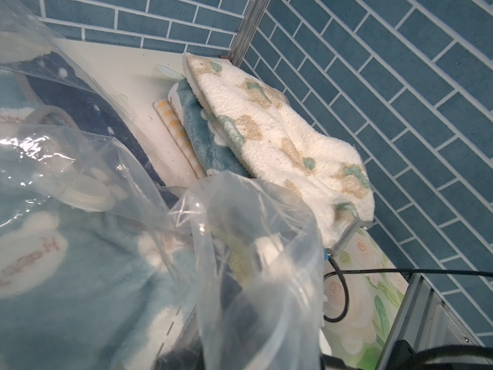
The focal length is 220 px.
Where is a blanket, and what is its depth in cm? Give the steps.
Location: (265, 113)
Opposite edges: (194, 55), (363, 220)
Apparent size = sqrt((363 - 194)^2 + (220 - 55)^2) = 236 px
True size ≈ 34.2 cm
Depth = focal length * true size / apparent size = 220 * 34.2 / 236 = 31.9 cm
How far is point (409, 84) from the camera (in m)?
0.433
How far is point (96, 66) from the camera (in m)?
0.391
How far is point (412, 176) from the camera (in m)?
0.471
